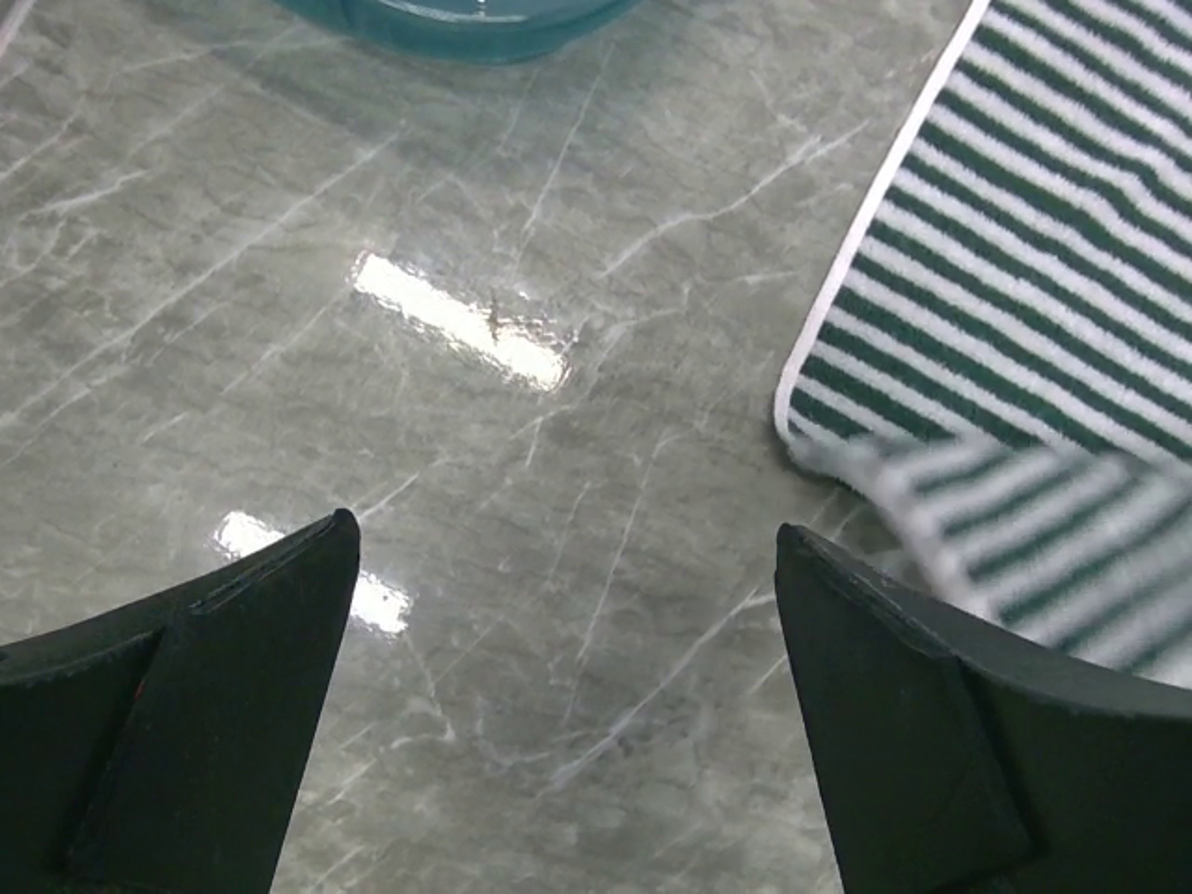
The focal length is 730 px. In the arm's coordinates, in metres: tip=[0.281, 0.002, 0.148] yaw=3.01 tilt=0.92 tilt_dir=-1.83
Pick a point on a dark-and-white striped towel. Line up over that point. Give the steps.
Dark-and-white striped towel: at (988, 373)
Where the gripper would land: (521, 505)
Error right in the image ≈ 0.199 m
Error up in the image ≈ 0.059 m
Image right, in the arm's axes = (cos(yaw), sin(yaw)) = (cos(3.01), sin(3.01)) = (-0.991, 0.131)
Image up, in the arm's axes = (-sin(yaw), cos(yaw)) = (-0.131, -0.991)
Move = error right · image right + error up · image up = 0.199 · (-0.991, 0.131) + 0.059 · (-0.131, -0.991) = (-0.205, -0.032) m
Goal = tip + move = (0.281, 0.002) + (-0.205, -0.032) = (0.076, -0.030) m
Distance to move = √((-0.205)² + (-0.032)²) = 0.207 m
Lined up before the move (within 0.02 m)? 0.207 ≥ 0.02, so no
